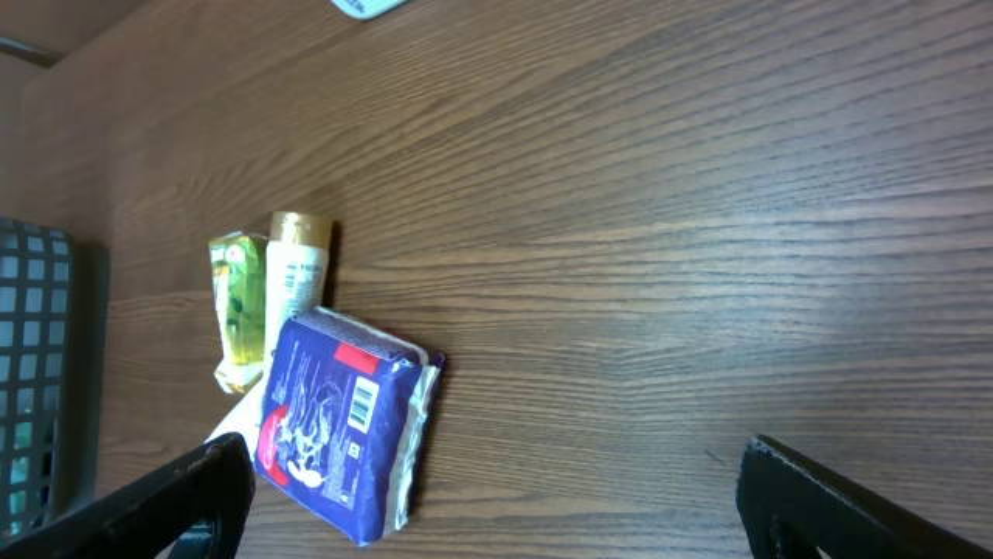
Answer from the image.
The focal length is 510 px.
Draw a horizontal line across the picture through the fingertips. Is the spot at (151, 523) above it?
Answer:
No.
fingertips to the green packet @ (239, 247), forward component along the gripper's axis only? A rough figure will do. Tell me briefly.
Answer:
Estimated 32cm.
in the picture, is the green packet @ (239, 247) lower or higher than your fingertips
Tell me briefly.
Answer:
The green packet @ (239, 247) is higher in the picture.
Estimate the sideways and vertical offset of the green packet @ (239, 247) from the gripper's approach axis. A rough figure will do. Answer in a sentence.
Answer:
It's 22cm left and 8cm down in the gripper's frame.
